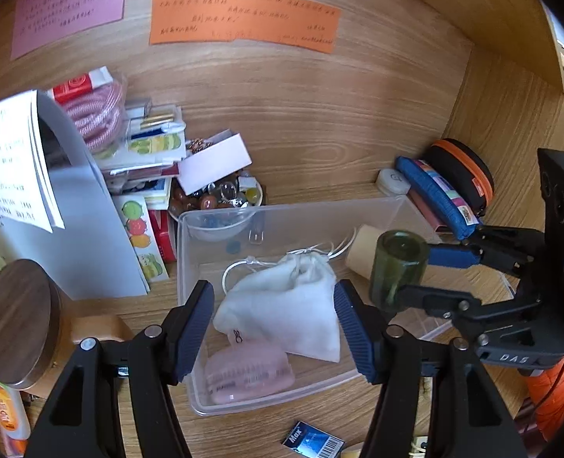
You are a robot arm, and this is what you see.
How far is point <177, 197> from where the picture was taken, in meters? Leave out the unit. 0.222
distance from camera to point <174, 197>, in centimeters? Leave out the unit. 22.2
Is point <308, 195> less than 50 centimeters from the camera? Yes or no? yes
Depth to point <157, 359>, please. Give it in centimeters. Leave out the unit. 6.1
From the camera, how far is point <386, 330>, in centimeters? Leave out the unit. 7.6
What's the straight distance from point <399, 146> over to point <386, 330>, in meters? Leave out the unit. 0.406
